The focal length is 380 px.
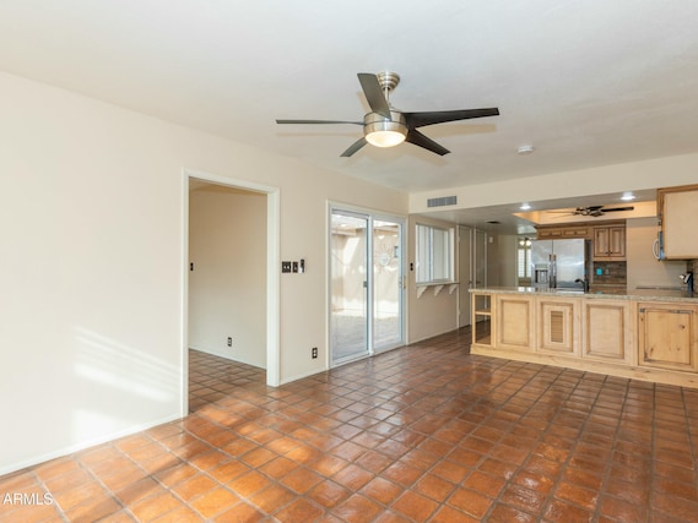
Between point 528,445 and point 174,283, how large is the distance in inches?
115

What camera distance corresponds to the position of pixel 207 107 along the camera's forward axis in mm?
2836

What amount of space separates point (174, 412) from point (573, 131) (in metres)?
4.09

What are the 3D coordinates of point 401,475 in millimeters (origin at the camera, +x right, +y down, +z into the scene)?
(314, 1273, 2250)

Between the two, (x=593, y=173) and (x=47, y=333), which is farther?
(x=593, y=173)

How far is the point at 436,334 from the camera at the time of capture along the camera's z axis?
261 inches

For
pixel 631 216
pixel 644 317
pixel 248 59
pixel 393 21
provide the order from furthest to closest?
pixel 631 216 > pixel 644 317 > pixel 248 59 > pixel 393 21

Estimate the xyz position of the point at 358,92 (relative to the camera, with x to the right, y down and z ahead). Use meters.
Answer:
(0.07, -1.14, 2.55)

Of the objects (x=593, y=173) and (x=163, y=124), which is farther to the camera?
(x=593, y=173)

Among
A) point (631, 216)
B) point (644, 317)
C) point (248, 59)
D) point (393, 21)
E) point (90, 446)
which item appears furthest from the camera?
point (631, 216)

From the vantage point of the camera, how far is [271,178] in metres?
3.90

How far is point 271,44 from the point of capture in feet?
6.66

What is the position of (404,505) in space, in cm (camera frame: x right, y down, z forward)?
(29, 127, 198)

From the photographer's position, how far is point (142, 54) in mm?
2144

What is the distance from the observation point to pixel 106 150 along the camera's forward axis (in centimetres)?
277

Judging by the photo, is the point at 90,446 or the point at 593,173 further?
the point at 593,173

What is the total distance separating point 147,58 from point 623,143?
13.0 feet

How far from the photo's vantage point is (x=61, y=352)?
2.57m

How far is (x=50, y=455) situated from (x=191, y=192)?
3.70m

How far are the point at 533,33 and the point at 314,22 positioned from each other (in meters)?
1.09

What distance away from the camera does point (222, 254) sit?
510 centimetres

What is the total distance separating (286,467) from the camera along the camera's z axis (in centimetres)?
237

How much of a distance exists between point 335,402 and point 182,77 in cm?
281
